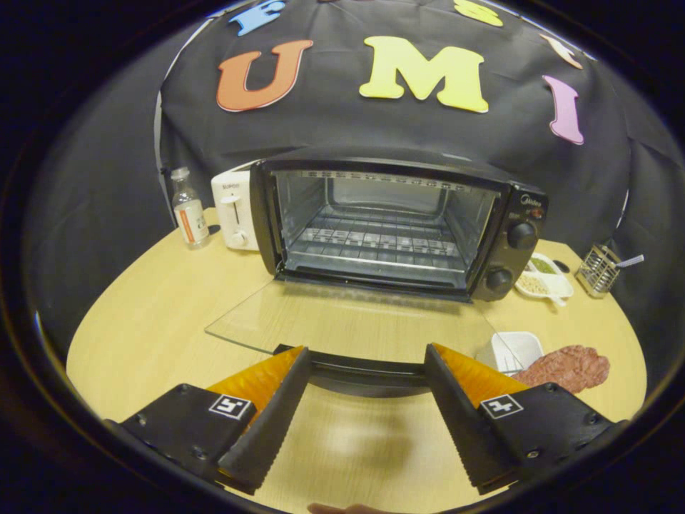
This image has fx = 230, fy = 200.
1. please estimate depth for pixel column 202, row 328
The camera is 0.258 m from pixel column 202, row 328.
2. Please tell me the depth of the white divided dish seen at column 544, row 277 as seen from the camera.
I'd say 0.299 m.
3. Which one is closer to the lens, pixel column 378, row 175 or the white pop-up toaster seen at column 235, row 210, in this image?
Pixel column 378, row 175 is the nearer one.
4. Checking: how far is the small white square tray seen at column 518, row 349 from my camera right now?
It's about 0.186 m away.
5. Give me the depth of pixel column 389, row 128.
I'd estimate 0.486 m.
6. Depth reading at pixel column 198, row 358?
Maybe 0.214 m.
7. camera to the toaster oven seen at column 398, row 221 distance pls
Roughly 0.414 m from the viewpoint.
